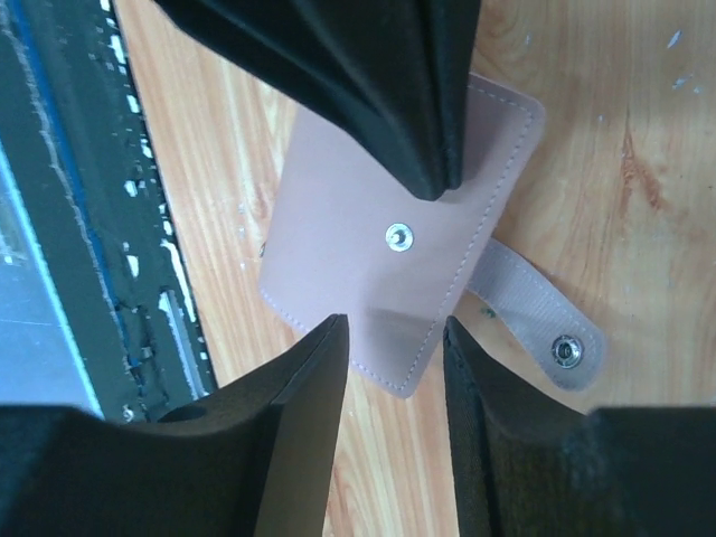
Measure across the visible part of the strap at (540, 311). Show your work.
True span ≈ 2.2 cm
Opposite edges: (514, 337), (560, 292)
Apparent span = √((560 − 514)² + (337 − 292)²) = 64 px
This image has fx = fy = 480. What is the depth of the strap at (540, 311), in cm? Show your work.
Distance from the camera = focal length × true span / apparent span = 480 × 2.2 / 64 = 16.5 cm
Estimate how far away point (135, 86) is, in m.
0.21
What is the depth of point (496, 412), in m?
0.08
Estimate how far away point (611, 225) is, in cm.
14.5
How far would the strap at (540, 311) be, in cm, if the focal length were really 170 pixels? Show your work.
Distance from the camera = focal length × true span / apparent span = 170 × 2.2 / 64 = 5.8 cm
